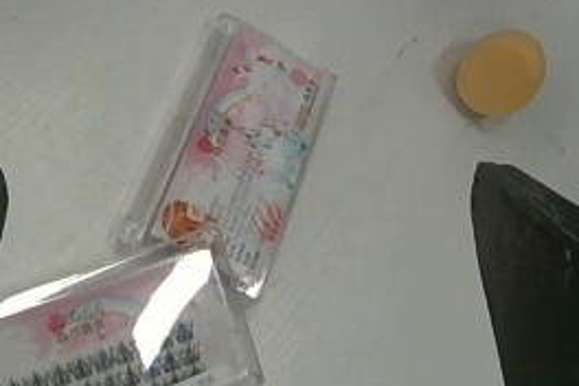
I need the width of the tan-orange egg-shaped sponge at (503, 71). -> 1.9 inches
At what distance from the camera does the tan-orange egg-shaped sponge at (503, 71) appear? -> 17.0 inches
